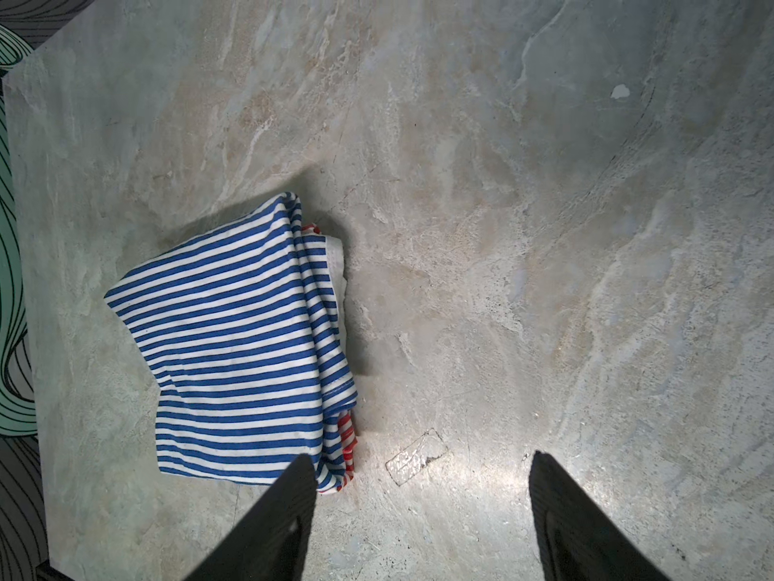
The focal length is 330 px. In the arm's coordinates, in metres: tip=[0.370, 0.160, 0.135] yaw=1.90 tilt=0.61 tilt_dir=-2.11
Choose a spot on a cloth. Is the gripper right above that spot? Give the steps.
Cloth: at (229, 311)
Where the gripper would land: (498, 366)
Error right in the picture: about -0.208 m
Error up in the picture: about 0.030 m
Picture right, in the arm's axes = (cos(yaw), sin(yaw)) = (cos(1.90), sin(1.90)) = (-0.323, 0.946)
Picture up, in the arm's axes = (-sin(yaw), cos(yaw)) = (-0.946, -0.323)
Move = error right * picture right + error up * picture up = -0.208 * (-0.323, 0.946) + 0.030 * (-0.946, -0.323) = (0.039, -0.206) m
Target = tip + move = (0.370, 0.160) + (0.039, -0.206) = (0.409, -0.046) m
Distance to move = sqrt(0.039^2 + (-0.206)^2) = 0.210 m
Lined up (within 0.02 m)? 0.210 >= 0.02, so no
